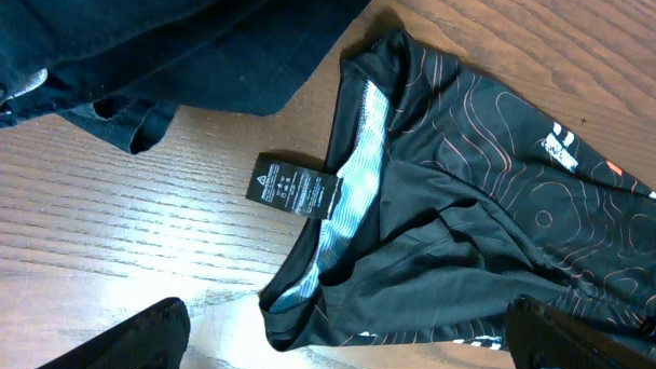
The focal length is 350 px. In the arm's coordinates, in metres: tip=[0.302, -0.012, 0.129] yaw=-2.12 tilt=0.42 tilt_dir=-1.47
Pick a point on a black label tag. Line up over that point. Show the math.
Black label tag: pixel (298, 190)
Spot straight below the gripper: (274, 202)
Error right in the image ≈ 0.014 m
Error up in the image ≈ 0.007 m
Image right, in the arm's axes = (cos(yaw), sin(yaw)) = (cos(-2.12), sin(-2.12)) = (-0.522, -0.853)
Image up, in the arm's axes = (-sin(yaw), cos(yaw)) = (0.853, -0.522)
Move = error right × image right + error up × image up = 0.014 × (-0.522, -0.853) + 0.007 × (0.853, -0.522) = (-0.001, -0.016) m
Goal = tip + move = (0.302, -0.012) + (-0.001, -0.016) = (0.301, -0.028) m
Distance to move = √((-0.001)² + (-0.016)²) = 0.016 m
Lined up already (within 0.02 m)? 0.016 < 0.02, so yes
